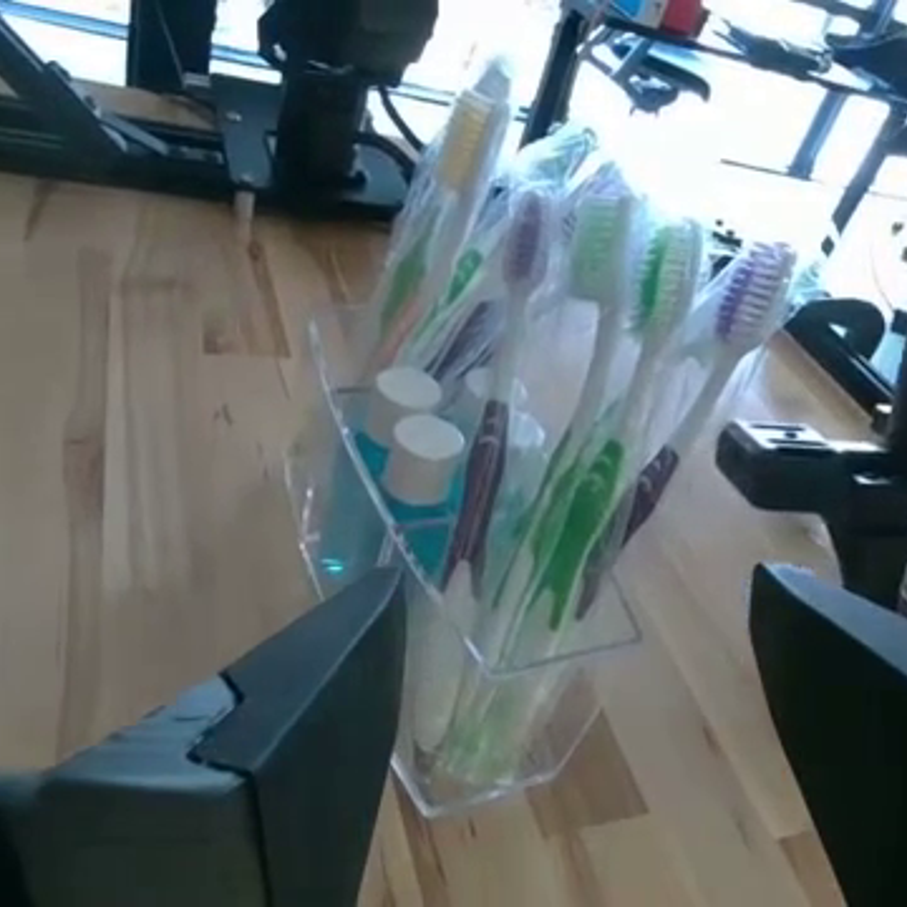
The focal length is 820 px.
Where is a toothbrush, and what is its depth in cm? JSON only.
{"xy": [676, 255], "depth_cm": 21.3}
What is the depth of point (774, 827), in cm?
29.5
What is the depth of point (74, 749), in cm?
24.2
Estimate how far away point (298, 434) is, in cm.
38.4
